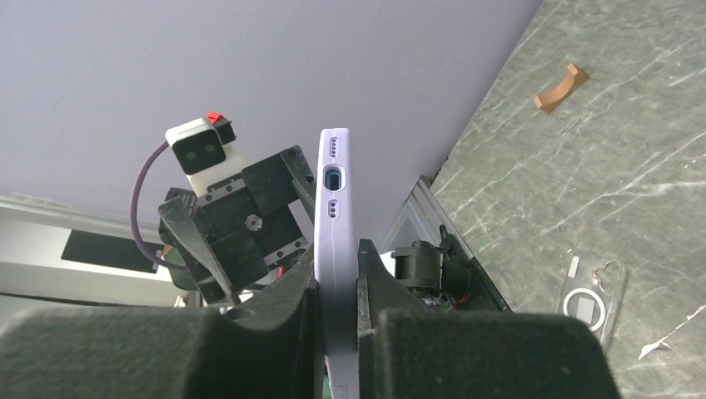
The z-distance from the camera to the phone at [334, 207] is 109 millimetres.
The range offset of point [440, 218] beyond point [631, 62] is 289 millimetres.
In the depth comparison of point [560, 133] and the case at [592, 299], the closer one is the case at [592, 299].
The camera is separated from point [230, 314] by 70 millimetres.
